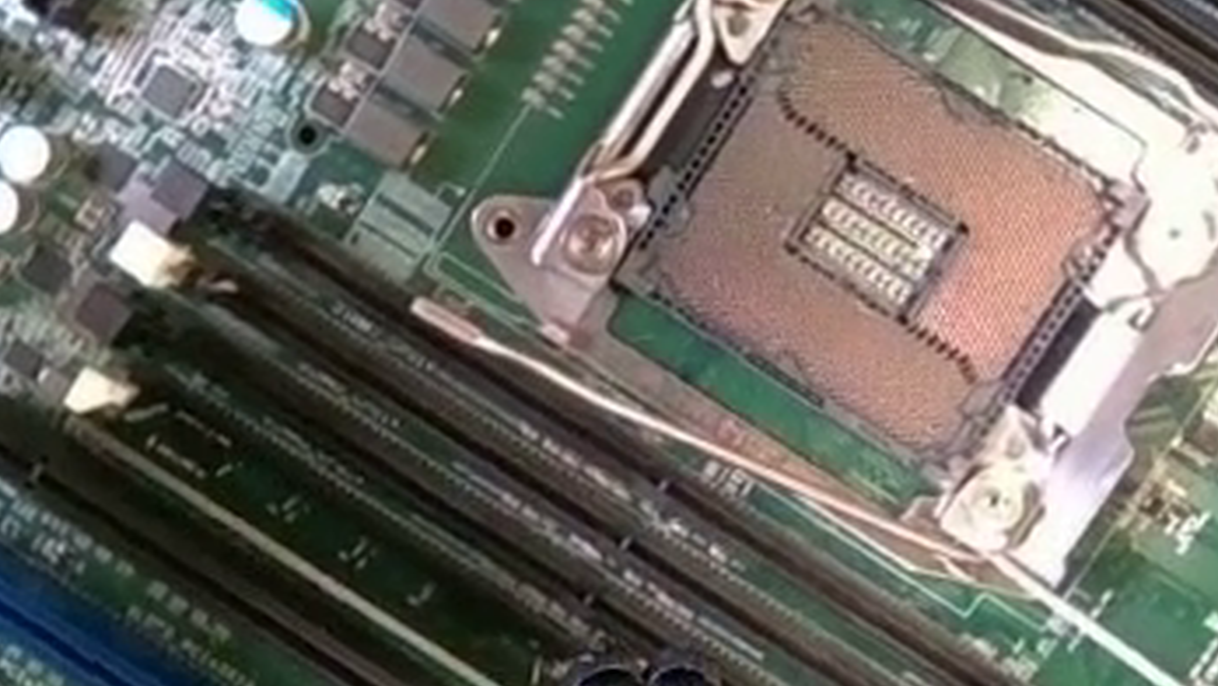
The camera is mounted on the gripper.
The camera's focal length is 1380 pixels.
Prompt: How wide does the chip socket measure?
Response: Somewhere near 5.9 cm.

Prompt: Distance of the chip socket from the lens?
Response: 20.3 cm, roughly.

